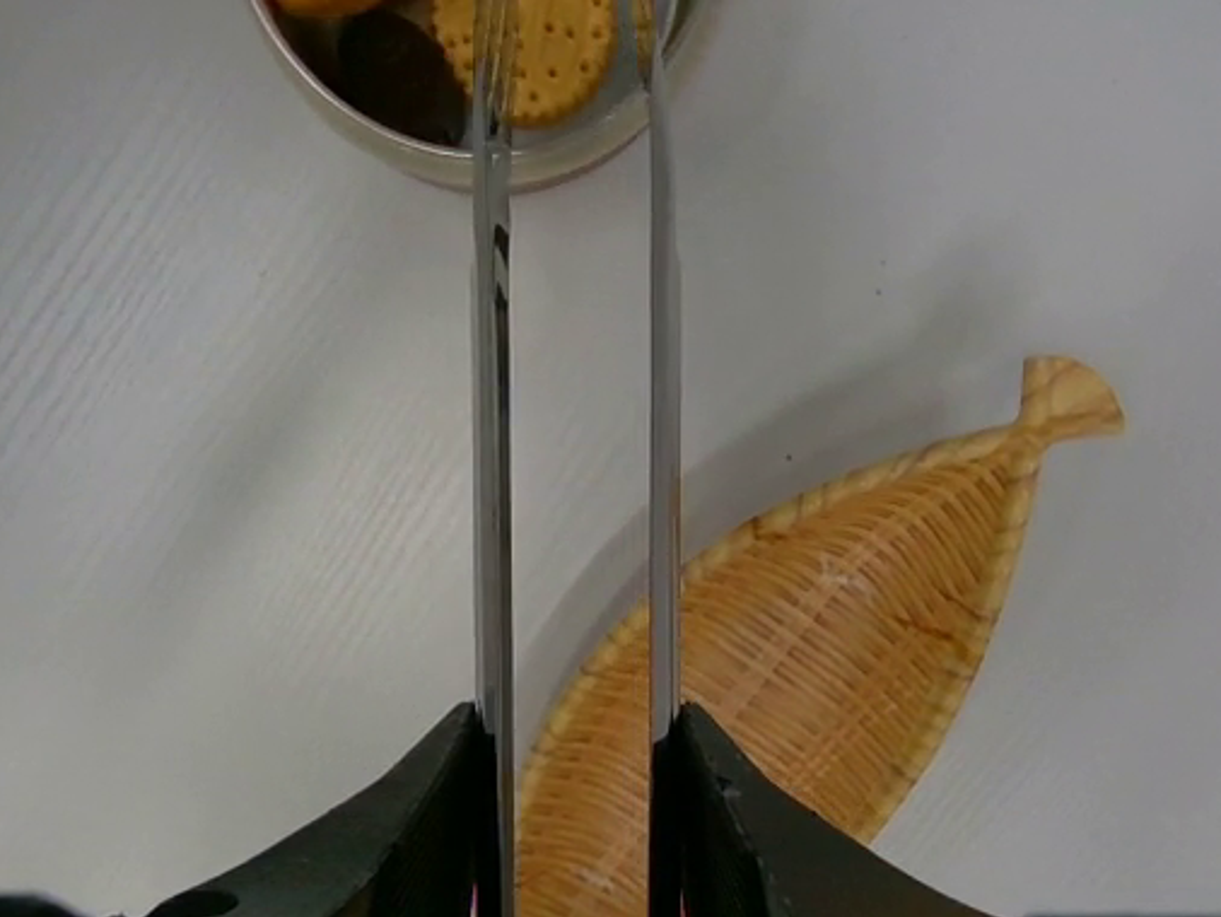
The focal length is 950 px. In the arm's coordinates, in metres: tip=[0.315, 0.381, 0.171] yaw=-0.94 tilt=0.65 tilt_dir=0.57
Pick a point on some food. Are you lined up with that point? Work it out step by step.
Food: pixel (568, 37)
Going straight down, the gripper lands at: (560, 546)
Gap right in the image ≈ 0.002 m
Gap up in the image ≈ 0.135 m
Image right, in the arm's axes = (cos(yaw), sin(yaw)) = (cos(-0.94), sin(-0.94)) = (0.590, -0.808)
Image up, in the arm's axes = (-sin(yaw), cos(yaw)) = (0.808, 0.590)
Move = gap right × image right + gap up × image up = 0.002 × (0.590, -0.808) + 0.135 × (0.808, 0.590) = (0.110, 0.078) m
Target = tip + move = (0.315, 0.381) + (0.110, 0.078) = (0.425, 0.459) m
Length of the move = √(0.110² + 0.078²) = 0.135 m
Lined up (within 0.02 m)? 0.135 ≥ 0.02, so no
